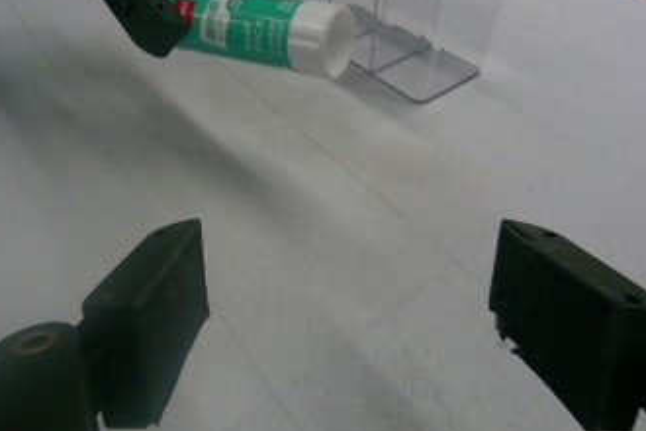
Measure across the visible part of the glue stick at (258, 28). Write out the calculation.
Physical size ≈ 6.7 cm
Edge pixels: (181, 15), (351, 45)
Size in pixels = √((351 - 181)² + (45 - 15)²) = 173 px
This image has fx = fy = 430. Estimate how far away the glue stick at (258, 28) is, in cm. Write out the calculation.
Depth = focal length · physical size / size in pixels = 430 · 6.7 / 173 = 16.7 cm
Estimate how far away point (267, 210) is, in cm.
20.4
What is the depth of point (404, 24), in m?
0.227
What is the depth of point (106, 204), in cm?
21.1
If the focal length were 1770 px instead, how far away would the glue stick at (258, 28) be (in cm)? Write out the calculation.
Depth = focal length · physical size / size in pixels = 1770 · 6.7 / 173 = 68.5 cm
